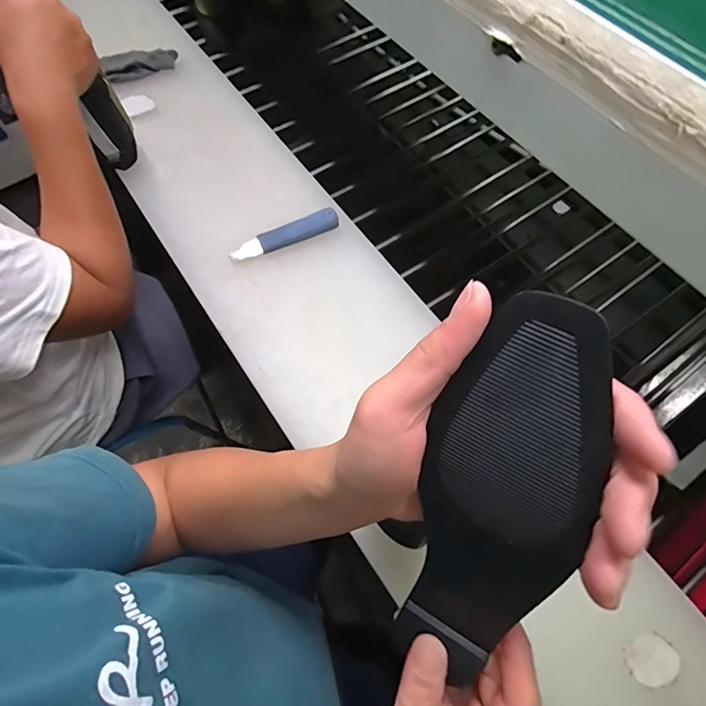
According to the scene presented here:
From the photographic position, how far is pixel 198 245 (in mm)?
590

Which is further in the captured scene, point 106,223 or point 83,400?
point 83,400

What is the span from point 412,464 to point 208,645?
0.20 metres

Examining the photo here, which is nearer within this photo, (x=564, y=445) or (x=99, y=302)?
(x=564, y=445)

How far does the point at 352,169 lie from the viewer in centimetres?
73.9

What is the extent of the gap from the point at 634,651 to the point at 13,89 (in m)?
0.79

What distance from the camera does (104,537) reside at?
0.27 metres

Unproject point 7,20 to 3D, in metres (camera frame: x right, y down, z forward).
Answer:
(-0.326, -0.313, 0.405)

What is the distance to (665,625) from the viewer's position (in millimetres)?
411

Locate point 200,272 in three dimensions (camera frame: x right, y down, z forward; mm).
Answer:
(-205, -109, 578)

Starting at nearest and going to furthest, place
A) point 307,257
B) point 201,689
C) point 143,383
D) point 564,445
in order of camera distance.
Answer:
point 564,445 → point 201,689 → point 307,257 → point 143,383

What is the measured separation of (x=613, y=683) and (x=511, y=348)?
42.0 cm

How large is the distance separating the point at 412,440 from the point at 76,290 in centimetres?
40.5

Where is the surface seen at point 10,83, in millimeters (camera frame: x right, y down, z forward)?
(-323, -253, 404)

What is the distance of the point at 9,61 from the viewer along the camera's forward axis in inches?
15.67

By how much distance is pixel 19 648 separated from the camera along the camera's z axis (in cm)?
19.0

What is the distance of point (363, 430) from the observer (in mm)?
195

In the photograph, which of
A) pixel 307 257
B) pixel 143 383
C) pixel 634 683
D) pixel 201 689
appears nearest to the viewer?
pixel 201 689

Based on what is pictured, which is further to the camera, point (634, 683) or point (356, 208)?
point (356, 208)

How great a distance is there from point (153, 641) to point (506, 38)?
17.88 inches

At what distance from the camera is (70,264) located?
17.51 inches

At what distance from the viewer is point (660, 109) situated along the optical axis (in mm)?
253

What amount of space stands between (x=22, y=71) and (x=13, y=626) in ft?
1.56
